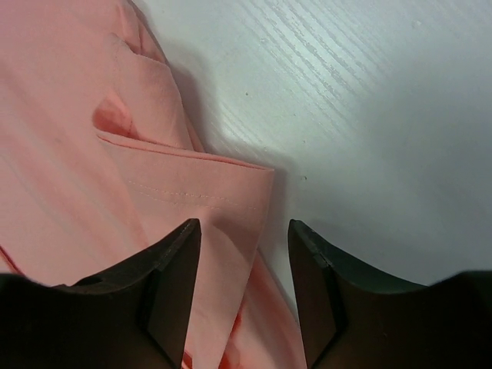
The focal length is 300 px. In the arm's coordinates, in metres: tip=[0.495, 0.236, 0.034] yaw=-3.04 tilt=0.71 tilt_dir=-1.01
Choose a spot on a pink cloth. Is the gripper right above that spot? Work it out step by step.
Pink cloth: at (106, 167)
Going straight down, the gripper lands at: (250, 218)
Offset right in the image ≈ -0.111 m
Offset up in the image ≈ 0.019 m
Image right, in the arm's axes = (cos(yaw), sin(yaw)) = (cos(-3.04), sin(-3.04)) = (-0.995, -0.101)
Image up, in the arm's axes = (-sin(yaw), cos(yaw)) = (0.101, -0.995)
Move = offset right × image right + offset up × image up = -0.111 × (-0.995, -0.101) + 0.019 × (0.101, -0.995) = (0.112, -0.008) m
Target = tip + move = (0.495, 0.236) + (0.112, -0.008) = (0.607, 0.228) m
Length of the move = √(0.112² + (-0.008)²) = 0.112 m
Lined up (within 0.02 m)? 0.112 ≥ 0.02, so no
